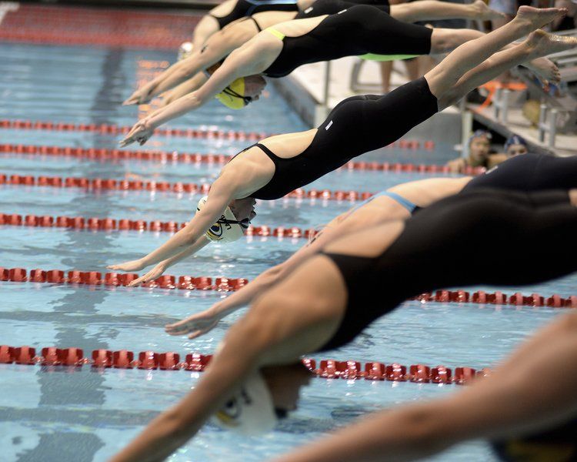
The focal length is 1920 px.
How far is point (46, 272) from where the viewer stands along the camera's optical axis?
34.2ft

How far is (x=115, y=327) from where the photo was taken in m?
8.97

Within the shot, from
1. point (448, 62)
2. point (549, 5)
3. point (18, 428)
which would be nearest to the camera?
point (18, 428)

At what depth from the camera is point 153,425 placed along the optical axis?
3.82 metres

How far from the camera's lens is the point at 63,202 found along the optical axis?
541 inches

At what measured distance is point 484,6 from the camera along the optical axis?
10703 mm

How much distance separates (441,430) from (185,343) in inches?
222

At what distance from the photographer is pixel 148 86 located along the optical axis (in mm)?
10852

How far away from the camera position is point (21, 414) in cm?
697

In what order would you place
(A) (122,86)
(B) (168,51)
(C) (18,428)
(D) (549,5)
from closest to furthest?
(C) (18,428), (D) (549,5), (A) (122,86), (B) (168,51)

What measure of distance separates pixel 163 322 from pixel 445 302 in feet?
5.89

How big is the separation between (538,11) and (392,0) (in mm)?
3508

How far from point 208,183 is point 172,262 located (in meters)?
6.60

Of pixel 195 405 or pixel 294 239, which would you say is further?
pixel 294 239

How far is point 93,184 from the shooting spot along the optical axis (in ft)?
48.4

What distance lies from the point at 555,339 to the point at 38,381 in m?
4.72

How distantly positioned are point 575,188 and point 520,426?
109 inches

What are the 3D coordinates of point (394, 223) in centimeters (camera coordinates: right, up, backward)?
(24, 2, -430)

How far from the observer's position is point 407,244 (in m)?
4.12

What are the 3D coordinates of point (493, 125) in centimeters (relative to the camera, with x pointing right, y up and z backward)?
(186, 95, -1748)

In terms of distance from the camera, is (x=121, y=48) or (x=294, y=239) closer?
(x=294, y=239)

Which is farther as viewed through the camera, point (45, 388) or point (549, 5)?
point (549, 5)

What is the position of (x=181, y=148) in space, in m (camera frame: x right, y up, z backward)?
(-0.99, 0.76, -17.75)
